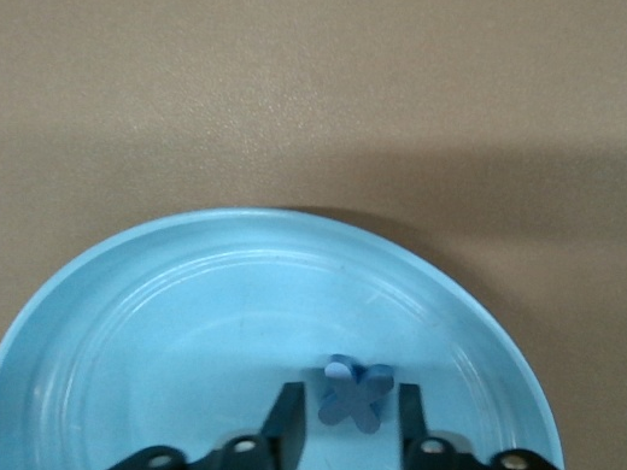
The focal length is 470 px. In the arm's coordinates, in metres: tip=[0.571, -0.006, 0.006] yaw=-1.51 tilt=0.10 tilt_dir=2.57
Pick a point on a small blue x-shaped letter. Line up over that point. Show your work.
Small blue x-shaped letter: pixel (355, 393)
Spot straight below the gripper: (349, 426)
Offset right in the picture ≈ 0.002 m
Offset up in the picture ≈ 0.013 m
Picture right, in the arm's axes = (cos(yaw), sin(yaw)) = (cos(-1.51), sin(-1.51)) = (0.061, -0.998)
Picture up, in the arm's axes = (-sin(yaw), cos(yaw)) = (0.998, 0.061)
Move = offset right × picture right + offset up × picture up = 0.002 × (0.061, -0.998) + 0.013 × (0.998, 0.061) = (0.013, -0.001) m
New position = tip + move = (0.571, -0.006) + (0.013, -0.001) = (0.584, -0.007) m
Distance to move = √(0.013² + (-0.001)²) = 0.013 m
Lined up before moving (within 0.02 m)? 0.013 < 0.02, so yes
